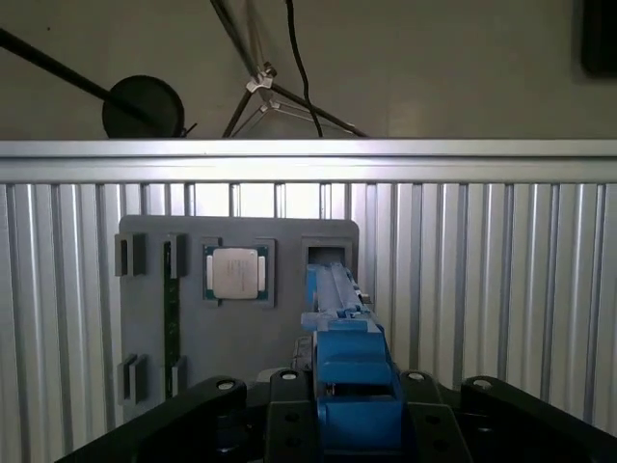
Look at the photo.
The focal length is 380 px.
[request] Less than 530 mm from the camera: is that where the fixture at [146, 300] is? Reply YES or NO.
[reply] YES
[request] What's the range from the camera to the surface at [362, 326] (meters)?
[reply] Approximately 0.128 m
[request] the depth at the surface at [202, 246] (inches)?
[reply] Approximately 12.9 in
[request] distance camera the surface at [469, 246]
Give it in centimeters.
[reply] Approximately 34.0 cm
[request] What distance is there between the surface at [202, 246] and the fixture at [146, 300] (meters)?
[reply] Approximately 0.069 m
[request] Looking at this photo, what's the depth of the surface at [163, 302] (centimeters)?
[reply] Approximately 31.6 cm
